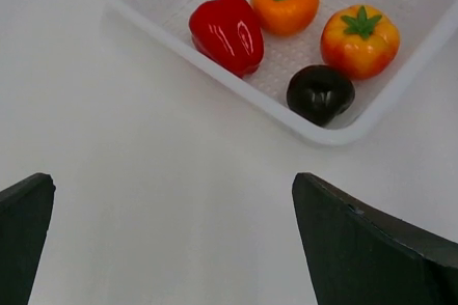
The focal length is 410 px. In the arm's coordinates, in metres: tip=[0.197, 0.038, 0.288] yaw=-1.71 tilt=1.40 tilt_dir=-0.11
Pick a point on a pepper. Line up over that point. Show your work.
Pepper: at (224, 25)
Spot straight below the gripper: (219, 289)
Error right in the image: about 0.023 m
Error up in the image: about 0.258 m
Image right, in the arm's axes = (cos(yaw), sin(yaw)) = (cos(-1.71), sin(-1.71)) = (-0.139, -0.990)
Image up, in the arm's axes = (-sin(yaw), cos(yaw)) = (0.990, -0.139)
Move = error right * image right + error up * image up = 0.023 * (-0.139, -0.990) + 0.258 * (0.990, -0.139) = (0.252, -0.059) m
Target = tip + move = (0.197, 0.038) + (0.252, -0.059) = (0.449, -0.021) m
Distance to move = sqrt(0.252^2 + (-0.059)^2) = 0.259 m
Lined up to begin with (within 0.02 m)? 0.259 >= 0.02, so no
